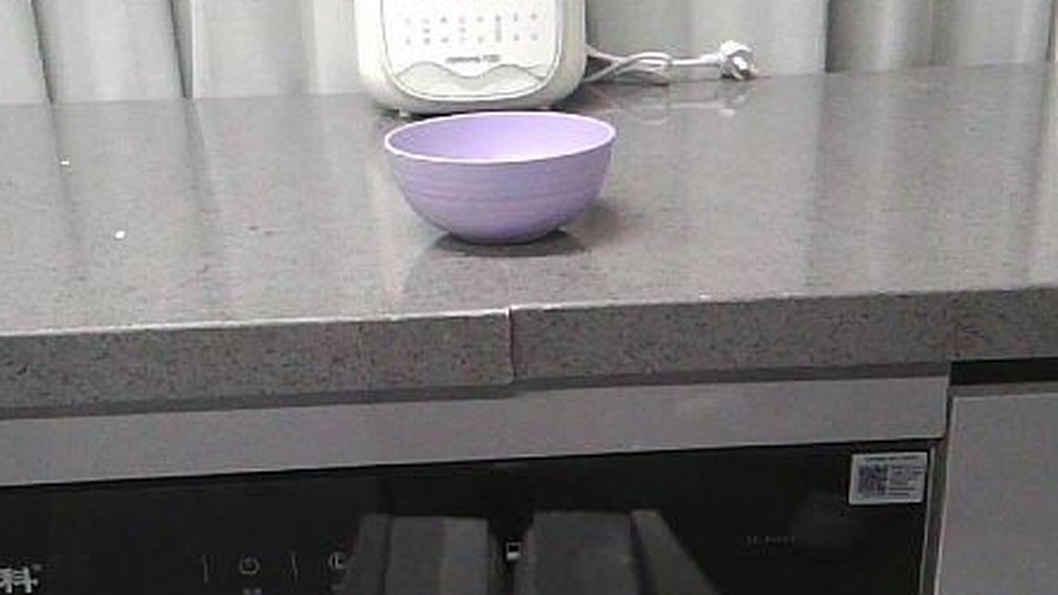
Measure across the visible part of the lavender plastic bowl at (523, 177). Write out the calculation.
Real span ≈ 11.4 cm
Edge pixels: (395, 177), (602, 177)
Span in the image = 602 - 395 = 207 px
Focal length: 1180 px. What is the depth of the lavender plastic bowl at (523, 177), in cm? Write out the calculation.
Distance from the camera = focal length * real span / span in the image = 1180 * 11.4 / 207 = 65.0 cm
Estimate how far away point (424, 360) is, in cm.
57.8
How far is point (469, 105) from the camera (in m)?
1.004
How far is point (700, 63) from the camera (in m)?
1.154
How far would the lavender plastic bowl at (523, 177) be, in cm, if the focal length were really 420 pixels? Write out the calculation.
Distance from the camera = focal length * real span / span in the image = 420 * 11.4 / 207 = 23.1 cm
